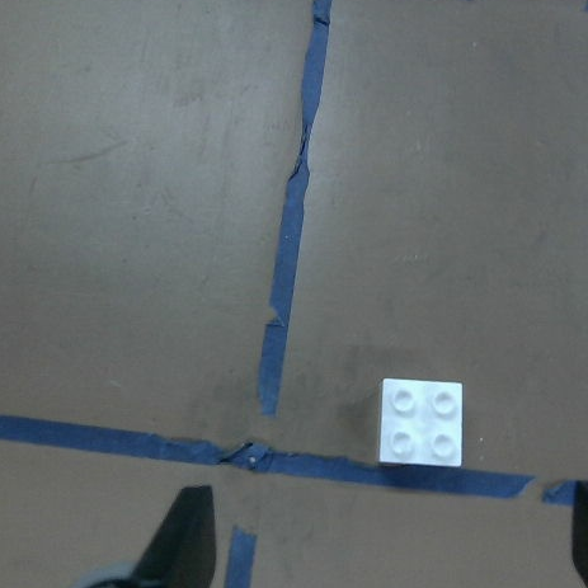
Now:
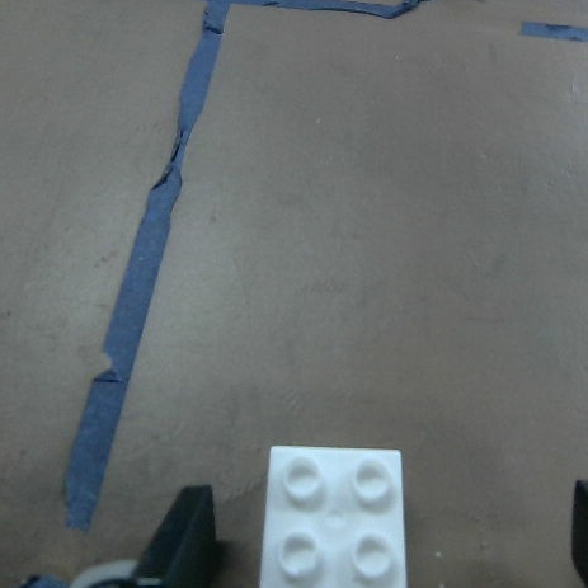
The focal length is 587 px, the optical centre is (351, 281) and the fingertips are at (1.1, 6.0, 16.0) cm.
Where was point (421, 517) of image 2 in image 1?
[471, 417]
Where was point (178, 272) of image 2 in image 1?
[312, 248]
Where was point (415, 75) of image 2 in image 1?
[489, 62]
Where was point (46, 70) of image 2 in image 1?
[197, 70]
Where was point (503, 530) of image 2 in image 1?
[522, 427]
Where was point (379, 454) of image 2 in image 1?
[448, 386]
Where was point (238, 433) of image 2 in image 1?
[358, 362]
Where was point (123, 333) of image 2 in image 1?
[281, 293]
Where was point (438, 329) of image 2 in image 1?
[492, 292]
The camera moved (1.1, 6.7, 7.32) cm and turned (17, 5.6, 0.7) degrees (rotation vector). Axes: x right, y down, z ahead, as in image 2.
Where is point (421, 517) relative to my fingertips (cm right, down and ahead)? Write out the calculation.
Same point in image 1: (471, 417)
Lens distortion: small
Corrected for the turn = (471, 417) rotated by (-17, -5.6, -0.7) degrees = (426, 615)
Shift in y = 615 − 517 = 98 px
Pixels from centre = 615 − 281 = 334 px
Depth = (focal length × move down − pixels from centre × move ahead) ÷ shift = (587 × 6.7 − 334 × 7.32) ÷ 98 = (3932.9 − 2444.88) ÷ 98 = 1488.02 ÷ 98 = 15.2 cm
Right of the camera = (x − centre x) × depth ÷ focal length = (421 − 351) × 15.2 ÷ 587 = 1.8 cm
Down from the camera = (y − centre y) × depth ÷ focal length = (517 − 281) × 15.2 ÷ 587 = 6.1 cm
Offset = (right, down, depth) − fingertips = (1.8, 6.1, 15.2) − (1.1, 6.0, 16.0) = (0.7, 0.1, -0.8) cm
If I closed now, would that point be between the fingertips? yes
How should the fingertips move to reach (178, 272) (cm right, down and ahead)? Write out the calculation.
Same point in image 1: (312, 248)
Lens distortion: small
Corrected for the turn = (312, 248) rotated by (-17, -5.6, -0.7) degrees = (252, 427)
Shift in y = 427 − 272 = 155 px
Pixels from centre = 427 − 281 = 146 px
Depth = (focal length × move down − pixels from centre × move ahead) ÷ shift = (587 × 6.7 − 146 × 7.32) ÷ 155 = (3932.9 − 1068.72) ÷ 155 = 2864.18 ÷ 155 = 18.5 cm
Right of the camera = (x − centre x) × depth ÷ focal length = (178 − 351) × 18.5 ÷ 587 = -5.5 cm
Down from the camera = (y − centre y) × depth ÷ focal length = (272 − 281) × 18.5 ÷ 587 = -0.3 cm
Offset = (right, down, depth) − fingertips = (-5.5, -0.3, 18.5) − (1.1, 6.0, 16.0) = (-6.6, -6.3, 2.5) cm
If I closed now, would that point be between the fingertips? no
